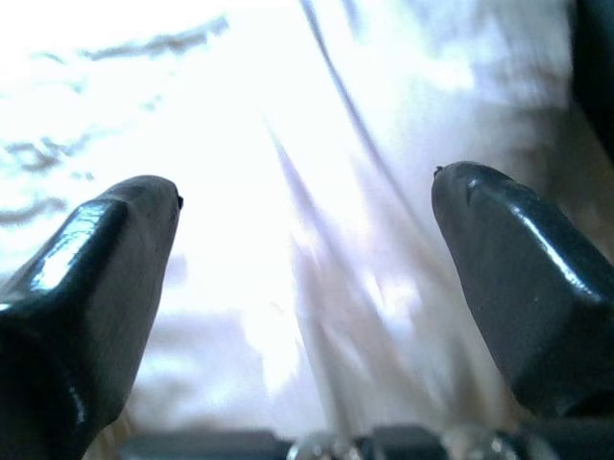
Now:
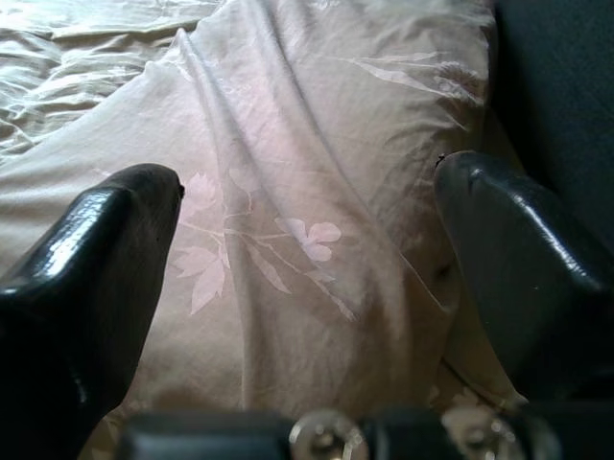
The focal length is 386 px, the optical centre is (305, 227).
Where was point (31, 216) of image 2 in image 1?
hidden
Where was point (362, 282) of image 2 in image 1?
[453, 362]
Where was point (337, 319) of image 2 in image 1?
[429, 412]
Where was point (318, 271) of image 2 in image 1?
[402, 351]
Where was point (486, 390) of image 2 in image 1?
hidden
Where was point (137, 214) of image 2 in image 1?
on the gripper
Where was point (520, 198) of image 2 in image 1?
on the gripper
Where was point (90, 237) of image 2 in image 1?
on the gripper
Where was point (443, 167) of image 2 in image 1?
on the gripper
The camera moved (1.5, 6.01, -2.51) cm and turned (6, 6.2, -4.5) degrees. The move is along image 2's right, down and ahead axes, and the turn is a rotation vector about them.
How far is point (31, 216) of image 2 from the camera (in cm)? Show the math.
In image 1: hidden, so can't triangulate
Depth by eye ≈ 25.6 cm
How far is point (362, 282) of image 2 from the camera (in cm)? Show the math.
In image 1: (453, 362)
Lens distortion: small
Corrected for the turn = (453, 362) rotated by (-6, -6.2, 4.5) degrees = (400, 414)
Disparity in y = 414 - 282 = 132 px
Pixels from centre = 414 - 227 = 187 px
Depth = (focal length * move down - pixels from centre * move ahead) / disparity = (386 * 6.01 - 187 * (-2.51)) / 132 = (2319.86 - (-469.37)) / 132 = 2789.23 / 132 = 21.1 cm
